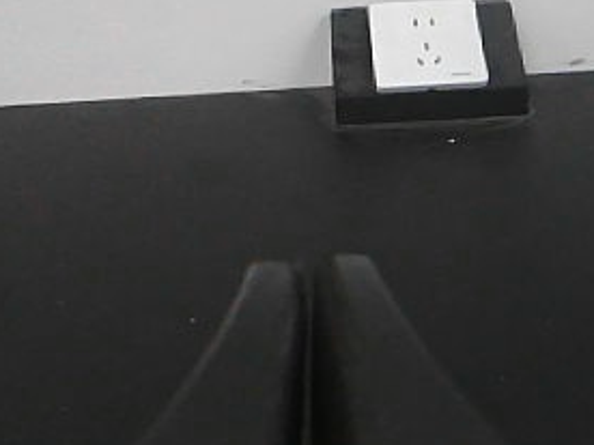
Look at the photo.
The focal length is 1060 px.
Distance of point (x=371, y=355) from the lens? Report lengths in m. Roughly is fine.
approx. 0.10 m
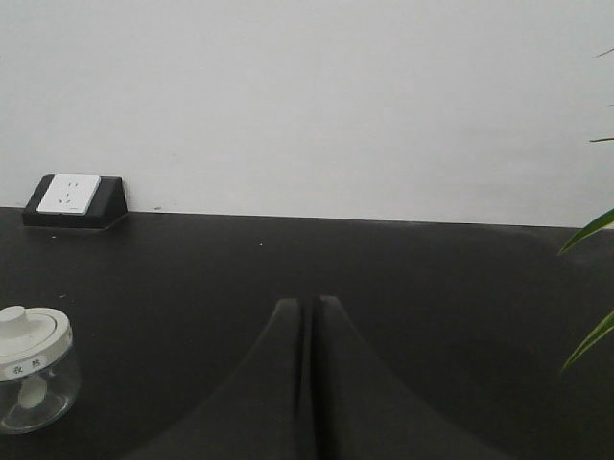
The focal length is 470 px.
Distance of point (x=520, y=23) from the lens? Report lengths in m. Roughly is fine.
approx. 0.73 m
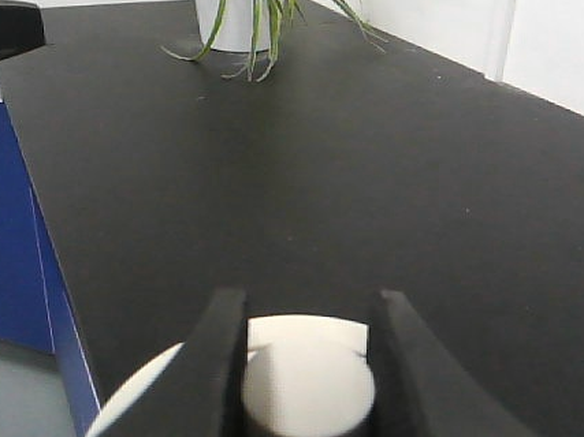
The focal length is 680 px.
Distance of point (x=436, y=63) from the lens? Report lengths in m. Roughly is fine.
approx. 1.18 m
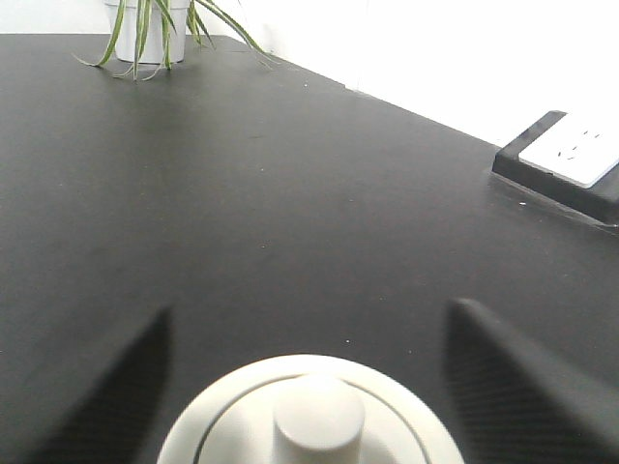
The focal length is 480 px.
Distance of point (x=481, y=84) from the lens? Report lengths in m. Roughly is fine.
approx. 0.69 m
